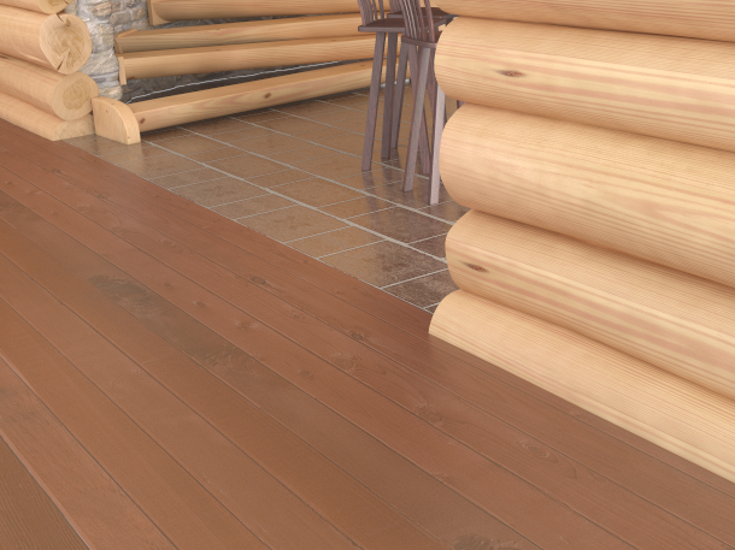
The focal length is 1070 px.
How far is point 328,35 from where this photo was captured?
903 centimetres

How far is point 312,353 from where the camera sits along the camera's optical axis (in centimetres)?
400

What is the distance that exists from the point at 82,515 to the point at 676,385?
1811 mm

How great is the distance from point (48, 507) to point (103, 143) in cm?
481

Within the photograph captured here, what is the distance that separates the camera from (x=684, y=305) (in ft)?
10.5

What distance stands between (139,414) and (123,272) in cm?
148

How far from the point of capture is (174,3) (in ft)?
29.6

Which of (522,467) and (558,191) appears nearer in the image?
(522,467)

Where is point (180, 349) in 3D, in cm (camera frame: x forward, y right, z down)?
(409, -72, 29)

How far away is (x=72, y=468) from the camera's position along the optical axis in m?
3.27

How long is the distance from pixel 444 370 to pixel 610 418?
65 centimetres

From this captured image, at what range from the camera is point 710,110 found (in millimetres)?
2935

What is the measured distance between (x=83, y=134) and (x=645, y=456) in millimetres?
5649

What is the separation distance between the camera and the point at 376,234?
5.32 meters

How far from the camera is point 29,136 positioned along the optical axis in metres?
7.84

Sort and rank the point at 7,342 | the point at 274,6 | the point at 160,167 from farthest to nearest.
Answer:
the point at 274,6 → the point at 160,167 → the point at 7,342

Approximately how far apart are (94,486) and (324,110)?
17.9 ft

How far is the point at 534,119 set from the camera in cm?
362

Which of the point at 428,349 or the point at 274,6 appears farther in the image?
the point at 274,6

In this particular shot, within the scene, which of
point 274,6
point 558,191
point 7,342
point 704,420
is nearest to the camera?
point 704,420

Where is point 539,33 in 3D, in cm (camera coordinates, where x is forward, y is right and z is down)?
(350, 56, -79)

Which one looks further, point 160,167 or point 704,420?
point 160,167

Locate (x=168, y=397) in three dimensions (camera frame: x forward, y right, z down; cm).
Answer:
(370, -70, 43)
